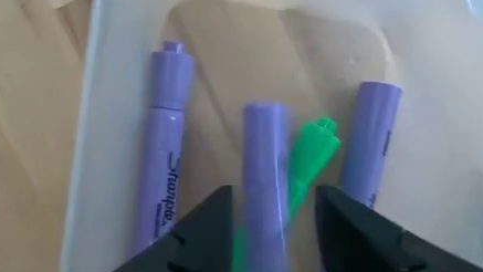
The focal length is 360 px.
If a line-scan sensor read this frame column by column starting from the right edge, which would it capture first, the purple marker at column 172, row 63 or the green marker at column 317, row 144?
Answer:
the green marker
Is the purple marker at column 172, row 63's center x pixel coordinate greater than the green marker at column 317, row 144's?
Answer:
no
